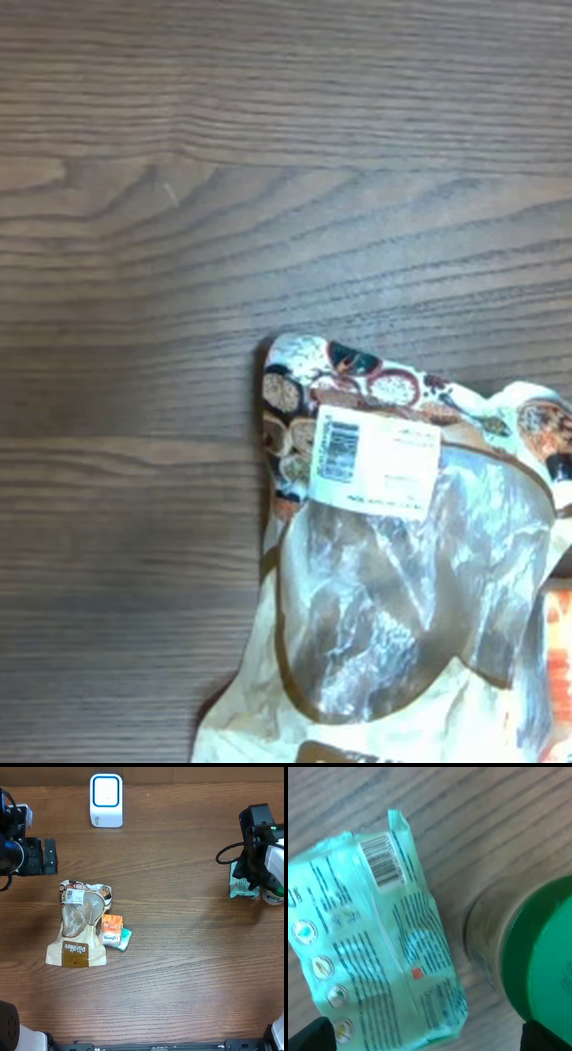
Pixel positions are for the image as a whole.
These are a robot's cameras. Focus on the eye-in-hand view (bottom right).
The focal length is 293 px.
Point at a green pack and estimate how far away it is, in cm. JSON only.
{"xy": [366, 947], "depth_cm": 13.9}
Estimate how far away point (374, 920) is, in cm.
13.7
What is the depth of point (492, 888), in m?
0.17
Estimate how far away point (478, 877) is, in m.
0.17
